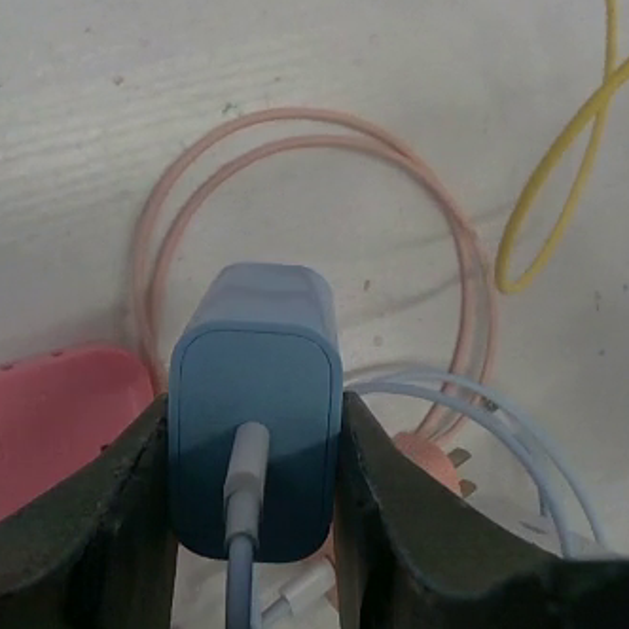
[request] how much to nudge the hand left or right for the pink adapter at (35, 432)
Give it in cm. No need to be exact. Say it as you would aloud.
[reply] left: six centimetres
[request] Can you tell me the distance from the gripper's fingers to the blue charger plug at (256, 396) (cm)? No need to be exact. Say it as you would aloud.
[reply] three centimetres
